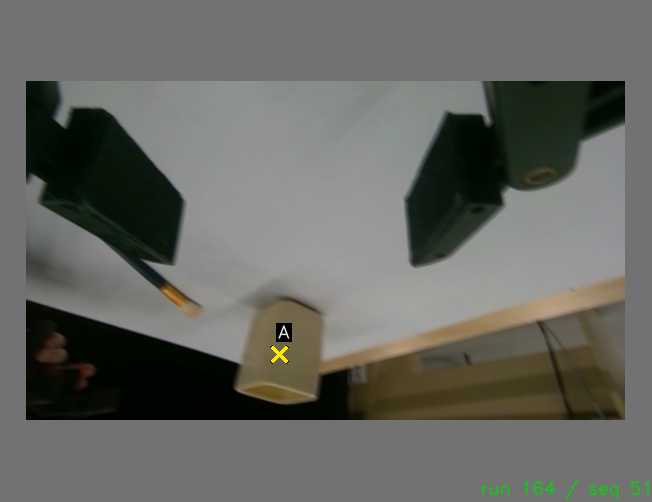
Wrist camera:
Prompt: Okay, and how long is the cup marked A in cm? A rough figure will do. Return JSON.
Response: {"estimate_cm": 13}

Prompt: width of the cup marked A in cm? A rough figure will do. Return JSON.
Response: {"estimate_cm": 10}

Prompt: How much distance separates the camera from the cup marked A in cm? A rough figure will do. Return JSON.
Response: {"estimate_cm": 36}

